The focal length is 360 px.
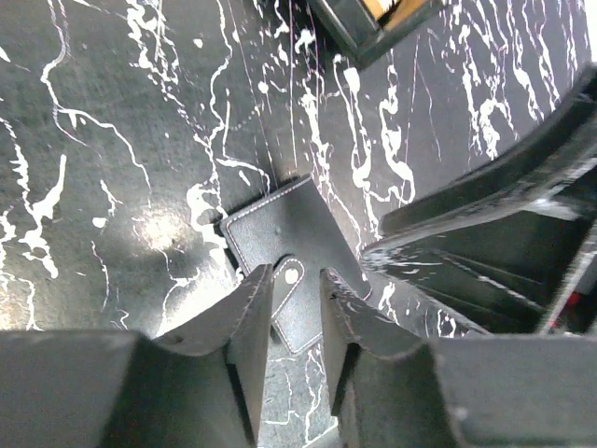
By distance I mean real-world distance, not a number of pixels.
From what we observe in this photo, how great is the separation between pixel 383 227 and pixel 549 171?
0.329 ft

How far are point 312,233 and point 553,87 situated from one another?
0.395m

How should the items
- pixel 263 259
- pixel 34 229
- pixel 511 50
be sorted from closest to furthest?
1. pixel 34 229
2. pixel 263 259
3. pixel 511 50

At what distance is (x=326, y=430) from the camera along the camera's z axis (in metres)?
0.276

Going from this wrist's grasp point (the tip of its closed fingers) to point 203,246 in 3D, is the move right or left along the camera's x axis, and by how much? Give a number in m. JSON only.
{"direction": "left", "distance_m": 0.059}

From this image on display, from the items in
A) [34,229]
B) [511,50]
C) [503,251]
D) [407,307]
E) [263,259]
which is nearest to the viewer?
[503,251]

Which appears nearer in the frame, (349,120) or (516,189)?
(516,189)

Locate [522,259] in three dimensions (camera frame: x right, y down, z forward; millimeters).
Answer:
(88, 13, 142)

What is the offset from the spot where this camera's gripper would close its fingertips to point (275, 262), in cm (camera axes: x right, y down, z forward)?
(-1.4, 0.4, 9.5)

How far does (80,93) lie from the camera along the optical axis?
0.196m

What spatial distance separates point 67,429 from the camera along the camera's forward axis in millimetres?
29

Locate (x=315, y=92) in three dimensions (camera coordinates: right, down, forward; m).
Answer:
(0.012, -0.100, 0.271)

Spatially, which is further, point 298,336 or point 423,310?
point 423,310

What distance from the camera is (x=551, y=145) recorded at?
0.152 metres

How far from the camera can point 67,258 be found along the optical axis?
0.193 m

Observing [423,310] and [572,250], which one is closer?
[572,250]

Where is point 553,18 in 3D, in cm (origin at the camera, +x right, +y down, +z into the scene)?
(31.0, -25.6, 44.1)

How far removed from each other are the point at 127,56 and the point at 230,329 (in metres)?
0.193

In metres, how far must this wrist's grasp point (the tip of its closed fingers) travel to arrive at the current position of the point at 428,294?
0.064

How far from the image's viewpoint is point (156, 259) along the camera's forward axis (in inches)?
8.48

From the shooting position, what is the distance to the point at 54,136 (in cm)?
19.0

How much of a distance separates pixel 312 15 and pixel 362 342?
10.54 inches

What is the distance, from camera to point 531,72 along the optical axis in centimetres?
41.7

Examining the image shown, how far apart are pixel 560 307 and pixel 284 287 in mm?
158

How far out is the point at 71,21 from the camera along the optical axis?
19.4 cm

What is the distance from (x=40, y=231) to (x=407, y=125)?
10.97 inches

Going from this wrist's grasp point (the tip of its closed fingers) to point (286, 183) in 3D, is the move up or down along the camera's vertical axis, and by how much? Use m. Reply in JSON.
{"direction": "up", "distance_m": 0.050}
